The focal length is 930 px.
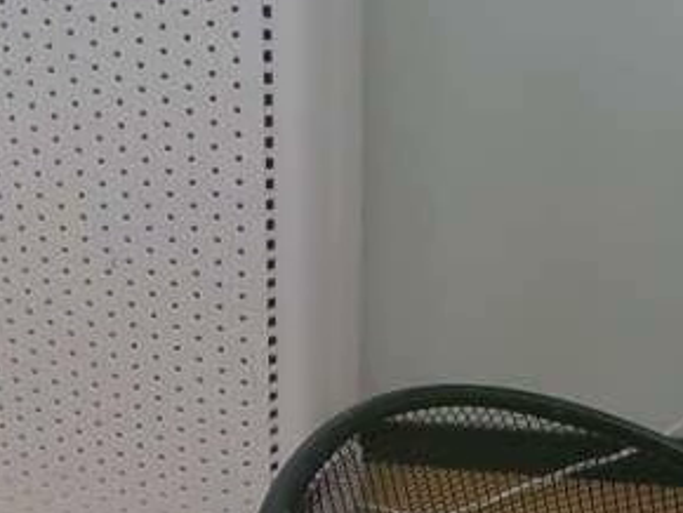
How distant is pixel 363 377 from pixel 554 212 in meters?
0.30

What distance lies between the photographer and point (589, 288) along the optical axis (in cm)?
114.4

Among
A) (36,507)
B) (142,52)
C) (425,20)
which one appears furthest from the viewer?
(425,20)

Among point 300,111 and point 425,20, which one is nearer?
point 300,111

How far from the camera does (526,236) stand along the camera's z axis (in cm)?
114.7

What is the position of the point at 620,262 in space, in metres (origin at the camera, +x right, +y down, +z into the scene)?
(0.316, 0.011, 1.135)

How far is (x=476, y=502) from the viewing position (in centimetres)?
107.2

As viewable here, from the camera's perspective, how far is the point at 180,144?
65.3cm

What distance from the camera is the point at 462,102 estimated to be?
113.6 cm

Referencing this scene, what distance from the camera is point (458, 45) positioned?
1.13m

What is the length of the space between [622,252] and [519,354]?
165mm

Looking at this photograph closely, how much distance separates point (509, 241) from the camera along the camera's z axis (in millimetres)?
1151

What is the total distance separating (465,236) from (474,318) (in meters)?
0.10

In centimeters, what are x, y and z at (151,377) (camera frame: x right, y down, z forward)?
(-14.3, 9.1, 68.4)

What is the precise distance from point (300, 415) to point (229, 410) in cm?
5.3

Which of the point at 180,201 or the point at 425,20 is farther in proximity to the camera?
the point at 425,20

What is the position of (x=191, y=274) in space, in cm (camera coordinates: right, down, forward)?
(-10.9, 1.3, 66.7)

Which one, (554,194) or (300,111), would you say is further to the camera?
(554,194)

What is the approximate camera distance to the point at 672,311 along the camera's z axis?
1133 millimetres

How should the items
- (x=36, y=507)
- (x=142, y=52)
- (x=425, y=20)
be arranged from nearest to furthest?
(x=142, y=52) < (x=36, y=507) < (x=425, y=20)

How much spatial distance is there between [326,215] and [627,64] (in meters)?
0.54

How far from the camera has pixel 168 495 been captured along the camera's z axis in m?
0.70
